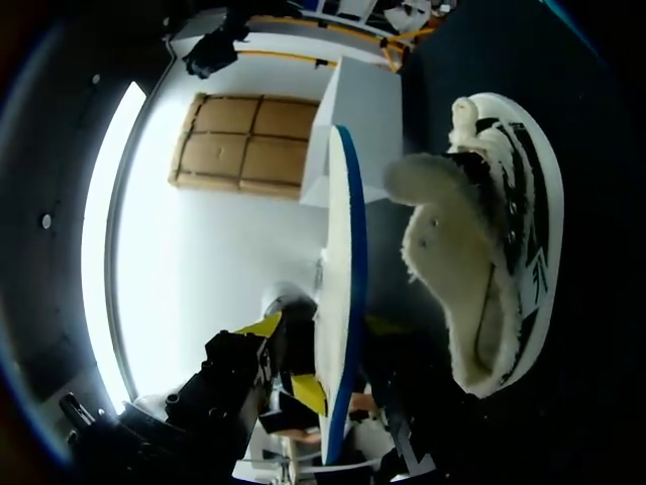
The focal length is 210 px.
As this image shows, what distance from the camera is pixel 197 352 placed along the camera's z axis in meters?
1.366

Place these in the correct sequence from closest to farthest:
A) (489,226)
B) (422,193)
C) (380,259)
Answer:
(489,226) → (422,193) → (380,259)

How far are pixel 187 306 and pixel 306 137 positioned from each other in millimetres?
1562

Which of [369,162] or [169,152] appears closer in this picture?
[369,162]

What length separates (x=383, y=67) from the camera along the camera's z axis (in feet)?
5.119

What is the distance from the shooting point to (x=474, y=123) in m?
0.111

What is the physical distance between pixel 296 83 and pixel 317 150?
53.99 inches

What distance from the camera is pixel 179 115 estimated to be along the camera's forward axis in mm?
1336

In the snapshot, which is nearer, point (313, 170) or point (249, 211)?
point (313, 170)

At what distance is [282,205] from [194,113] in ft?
3.574

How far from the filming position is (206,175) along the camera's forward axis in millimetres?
1317

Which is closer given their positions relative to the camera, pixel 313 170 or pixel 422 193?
pixel 422 193

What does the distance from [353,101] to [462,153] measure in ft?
1.000

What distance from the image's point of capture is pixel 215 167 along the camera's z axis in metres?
1.327

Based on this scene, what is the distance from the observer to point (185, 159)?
4.195ft

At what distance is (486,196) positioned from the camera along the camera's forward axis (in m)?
0.073

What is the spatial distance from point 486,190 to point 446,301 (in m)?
0.097

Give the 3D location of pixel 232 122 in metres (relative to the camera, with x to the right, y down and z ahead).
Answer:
(-0.679, -0.882, 1.339)

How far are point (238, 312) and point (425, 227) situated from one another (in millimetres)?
1589

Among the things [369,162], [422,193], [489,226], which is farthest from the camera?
[369,162]

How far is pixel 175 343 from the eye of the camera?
4.333 ft

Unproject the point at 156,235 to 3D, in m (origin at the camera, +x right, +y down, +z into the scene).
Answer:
(-1.311, -0.031, 1.323)

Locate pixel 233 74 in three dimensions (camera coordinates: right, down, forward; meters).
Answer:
(-0.827, -1.534, 1.415)
